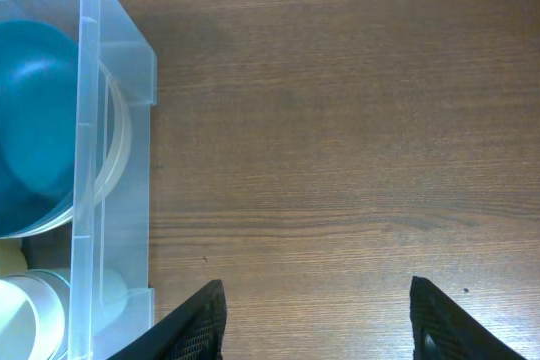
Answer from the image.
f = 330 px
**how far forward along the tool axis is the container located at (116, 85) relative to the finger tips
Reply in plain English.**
The container located at (116, 85) lies ahead of the gripper tips, along the gripper axis, by 22 centimeters.

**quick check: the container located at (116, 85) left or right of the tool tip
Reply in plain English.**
From the hand's current position, the container located at (116, 85) is to the left.

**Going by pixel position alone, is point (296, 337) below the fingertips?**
Yes.

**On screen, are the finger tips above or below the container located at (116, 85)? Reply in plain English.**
The finger tips appear below the container located at (116, 85) in the picture.

